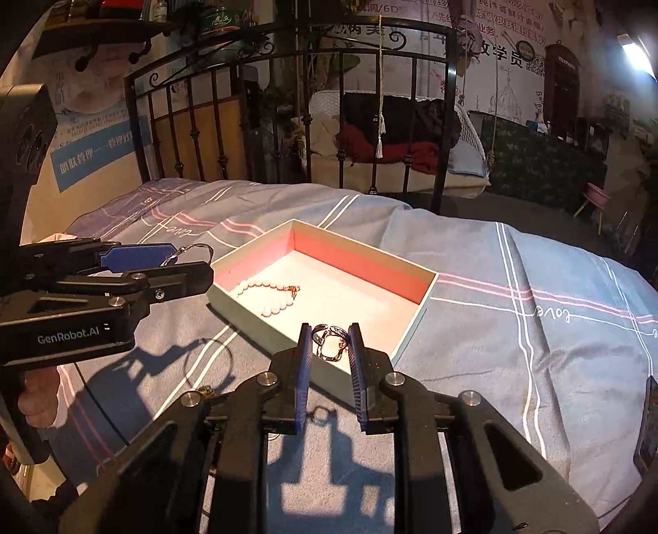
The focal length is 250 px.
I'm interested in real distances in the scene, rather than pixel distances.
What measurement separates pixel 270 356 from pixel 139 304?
14.8 cm

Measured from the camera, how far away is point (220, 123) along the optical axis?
2.471 feet

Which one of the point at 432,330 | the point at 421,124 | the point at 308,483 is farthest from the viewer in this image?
the point at 421,124

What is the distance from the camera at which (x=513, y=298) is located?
0.865ft

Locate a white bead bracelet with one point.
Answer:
(263, 294)

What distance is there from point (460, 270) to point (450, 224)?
13.1 centimetres

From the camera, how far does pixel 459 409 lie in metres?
0.06

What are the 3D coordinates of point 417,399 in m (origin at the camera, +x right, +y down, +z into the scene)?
(0.026, 0.039, 0.064)

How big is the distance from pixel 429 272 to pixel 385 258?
5.0 cm

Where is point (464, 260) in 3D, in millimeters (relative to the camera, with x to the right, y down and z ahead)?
(196, -8, 327)

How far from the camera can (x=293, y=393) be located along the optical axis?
6.8cm

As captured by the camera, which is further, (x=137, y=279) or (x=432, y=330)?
(x=432, y=330)

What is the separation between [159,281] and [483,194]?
238.3cm

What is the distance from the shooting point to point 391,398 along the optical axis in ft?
0.22

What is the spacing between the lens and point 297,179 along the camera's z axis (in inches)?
53.25

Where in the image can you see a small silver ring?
(329, 344)

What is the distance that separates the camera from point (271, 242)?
0.31 m

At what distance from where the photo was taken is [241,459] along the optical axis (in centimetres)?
4.1
